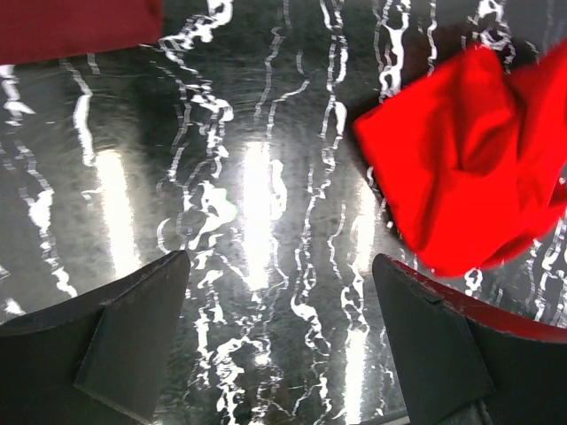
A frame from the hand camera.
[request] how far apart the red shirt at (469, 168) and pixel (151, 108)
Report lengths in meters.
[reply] 0.256 m
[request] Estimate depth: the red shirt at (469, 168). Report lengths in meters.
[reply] 0.285 m
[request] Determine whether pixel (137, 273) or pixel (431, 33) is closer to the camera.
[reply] Pixel (137, 273)
